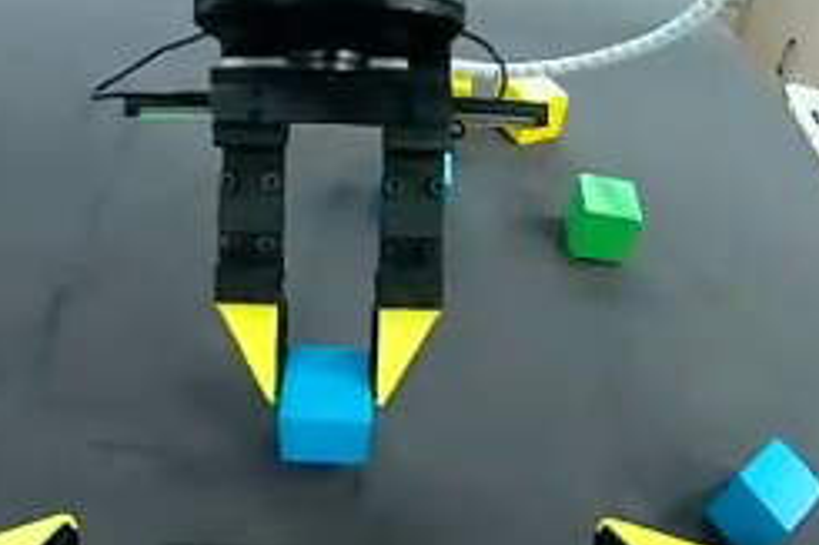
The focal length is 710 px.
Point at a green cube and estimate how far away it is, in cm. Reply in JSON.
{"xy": [610, 208], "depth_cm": 31.4}
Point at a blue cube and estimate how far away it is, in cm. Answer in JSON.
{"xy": [325, 389], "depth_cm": 23.2}
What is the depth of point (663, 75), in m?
0.47
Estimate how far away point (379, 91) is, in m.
0.21
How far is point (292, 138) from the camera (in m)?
0.39
